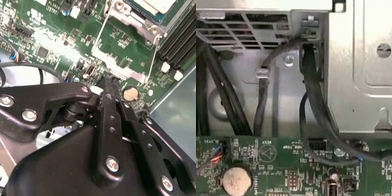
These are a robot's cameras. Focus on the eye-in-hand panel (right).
Prompt: does the coin battery at (235, 181) sit closer to the lens than the grey drive cage at (379, 36) does
Return JSON.
Response: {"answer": false}

Prompt: distance from camera to pixel (252, 82), in millimeters? A rough figure will do. Return JSON.
Response: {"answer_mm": 232}

Prompt: depth from camera for pixel (391, 178)
[millimeters] A rough figure will do. Return JSON.
Response: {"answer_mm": 210}

Prompt: At what distance from the camera does pixel (307, 48) appear, in millimeters? A rough figure will do. Return JSON.
Response: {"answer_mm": 155}

Prompt: how far away is pixel (250, 191) from the camera in this shot
[millimeters] A rough figure will do. Return JSON.
Response: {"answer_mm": 211}

Prompt: How far from the camera would you say pixel (338, 49) is, in millimeters? A rough figure will do. Return JSON.
Response: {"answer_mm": 132}

